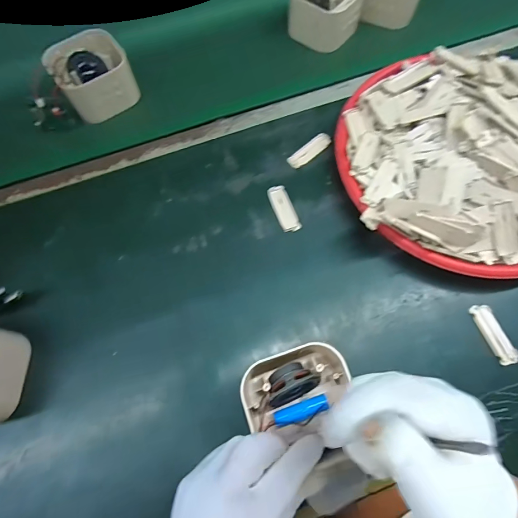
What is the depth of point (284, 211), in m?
0.397
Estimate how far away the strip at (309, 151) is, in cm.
42.7
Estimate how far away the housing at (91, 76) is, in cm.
45.4
